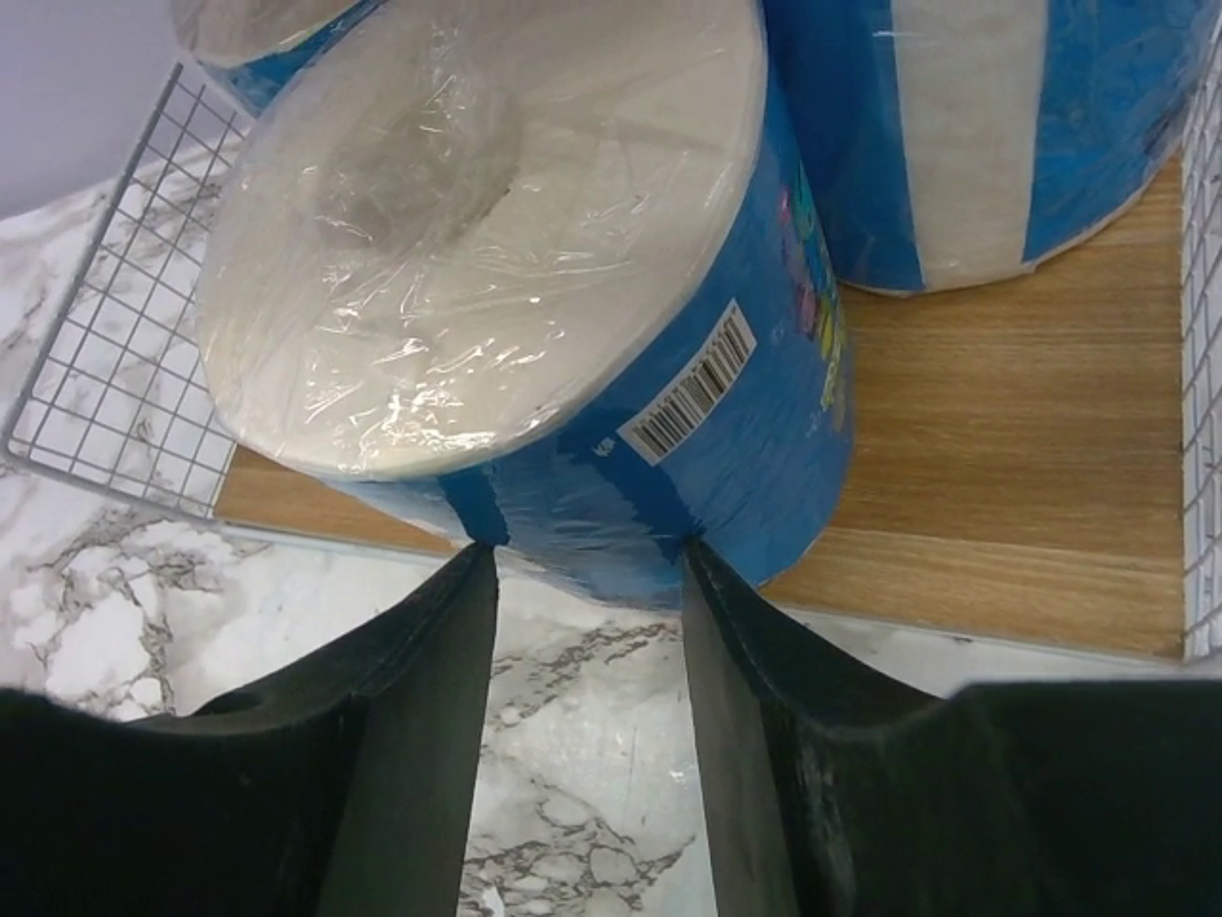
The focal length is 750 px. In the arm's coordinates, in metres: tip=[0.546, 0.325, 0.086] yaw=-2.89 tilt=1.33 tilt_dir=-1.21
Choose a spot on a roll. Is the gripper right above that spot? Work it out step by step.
Roll: pixel (520, 304)
Spot straight below the gripper: (585, 561)
Offset right in the image ≈ 0.018 m, ignoring height (the point only appears left of the landing spot because of the viewpoint)
Offset up in the image ≈ 0.018 m
Image right, in the arm's axes = (cos(yaw), sin(yaw)) = (cos(-2.89), sin(-2.89)) = (-0.969, -0.249)
Image up, in the arm's axes = (-sin(yaw), cos(yaw)) = (0.249, -0.969)
Move = offset right * image right + offset up * image up = 0.018 * (-0.969, -0.249) + 0.018 * (0.249, -0.969) = (-0.013, -0.022) m
New position = tip + move = (0.546, 0.325) + (-0.013, -0.022) = (0.533, 0.303) m
Length of the move = sqrt((-0.013)^2 + (-0.022)^2) = 0.026 m
Lined up (within 0.02 m)? 0.026 >= 0.02, so no
